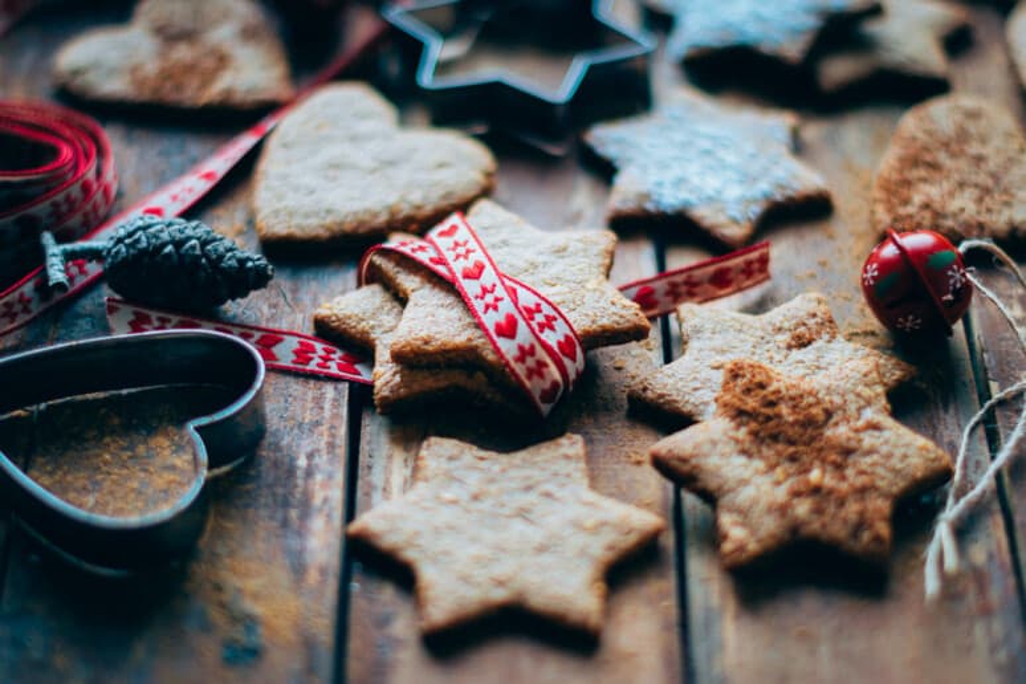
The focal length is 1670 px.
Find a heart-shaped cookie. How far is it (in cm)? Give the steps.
Location: (362, 172)
Edge pixels: (256, 178), (495, 165)
Size in pixels = sqrt((495 - 256)^2 + (178 - 165)^2) = 239 px
Actual size: about 6.4 cm
Depth = focal length * actual size / size in pixels = 1670 * 6.4 / 239 = 44.7 cm
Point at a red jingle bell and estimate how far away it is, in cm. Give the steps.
Location: (916, 283)
Edge pixels: (874, 249), (960, 317)
Size in pixels = sqrt((960 - 874)^2 + (317 - 249)^2) = 110 px
Actual size: about 2.6 cm
Depth = focal length * actual size / size in pixels = 1670 * 2.6 / 110 = 39.5 cm
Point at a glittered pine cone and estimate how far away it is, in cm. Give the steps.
Location: (180, 264)
Edge pixels: (104, 253), (272, 276)
Size in pixels = sqrt((272 - 104)^2 + (276 - 253)^2) = 170 px
Actual size: about 4.1 cm
Depth = focal length * actual size / size in pixels = 1670 * 4.1 / 170 = 40.3 cm
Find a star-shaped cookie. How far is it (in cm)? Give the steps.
Location: (507, 533)
Edge pixels: (350, 525), (652, 538)
Size in pixels = sqrt((652 - 350)^2 + (538 - 525)^2) = 302 px
Actual size: about 6.6 cm
Depth = focal length * actual size / size in pixels = 1670 * 6.6 / 302 = 36.5 cm
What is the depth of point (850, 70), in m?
0.48
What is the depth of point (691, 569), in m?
0.37
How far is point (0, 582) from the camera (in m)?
0.36
